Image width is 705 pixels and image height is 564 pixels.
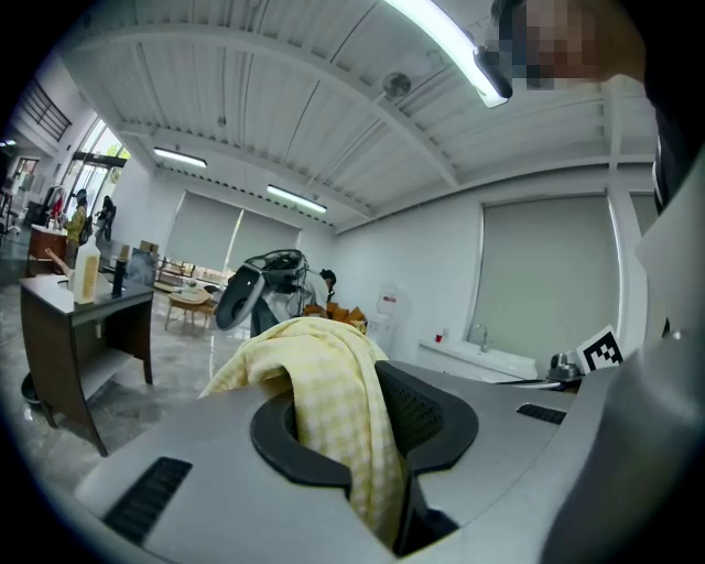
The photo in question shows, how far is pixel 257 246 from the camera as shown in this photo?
3.857 meters

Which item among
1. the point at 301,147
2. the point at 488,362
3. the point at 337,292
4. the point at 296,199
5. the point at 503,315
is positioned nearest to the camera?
the point at 488,362

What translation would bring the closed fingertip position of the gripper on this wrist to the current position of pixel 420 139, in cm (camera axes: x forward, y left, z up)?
(120.2, -63.7, 149.1)

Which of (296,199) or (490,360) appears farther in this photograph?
(296,199)

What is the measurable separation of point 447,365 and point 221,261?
189.53 inches

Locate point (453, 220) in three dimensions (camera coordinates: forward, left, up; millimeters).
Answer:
(1981, -1303, 821)

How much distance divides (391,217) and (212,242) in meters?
4.223

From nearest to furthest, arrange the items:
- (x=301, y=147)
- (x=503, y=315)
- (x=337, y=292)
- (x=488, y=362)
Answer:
(x=488, y=362)
(x=503, y=315)
(x=301, y=147)
(x=337, y=292)

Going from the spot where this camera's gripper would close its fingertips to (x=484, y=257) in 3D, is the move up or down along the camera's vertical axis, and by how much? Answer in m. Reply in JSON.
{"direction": "up", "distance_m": 0.346}

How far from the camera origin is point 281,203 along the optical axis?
3831mm

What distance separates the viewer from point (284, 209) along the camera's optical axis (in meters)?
3.978

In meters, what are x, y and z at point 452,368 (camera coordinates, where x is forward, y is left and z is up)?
(1.163, -0.785, -0.710)

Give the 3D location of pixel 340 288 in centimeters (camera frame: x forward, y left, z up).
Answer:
(385.1, 35.3, -14.5)

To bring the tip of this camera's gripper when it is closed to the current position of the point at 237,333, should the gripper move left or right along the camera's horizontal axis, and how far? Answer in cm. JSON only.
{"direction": "left", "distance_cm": 187.5}

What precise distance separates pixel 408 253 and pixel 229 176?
405.6 centimetres

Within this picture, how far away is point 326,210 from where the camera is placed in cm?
386.2

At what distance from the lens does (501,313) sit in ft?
4.598

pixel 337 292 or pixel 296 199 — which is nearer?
pixel 296 199

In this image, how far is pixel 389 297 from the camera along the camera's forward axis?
2.323 m

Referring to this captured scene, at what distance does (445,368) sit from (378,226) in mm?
2802

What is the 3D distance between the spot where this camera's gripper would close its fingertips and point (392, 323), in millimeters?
2313

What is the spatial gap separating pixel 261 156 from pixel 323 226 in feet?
8.221

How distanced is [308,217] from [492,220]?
410.3 centimetres

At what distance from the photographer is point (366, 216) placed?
3265 mm

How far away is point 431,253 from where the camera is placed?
2165 millimetres

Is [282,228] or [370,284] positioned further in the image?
[282,228]

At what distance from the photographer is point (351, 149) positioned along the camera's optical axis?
73.44 inches
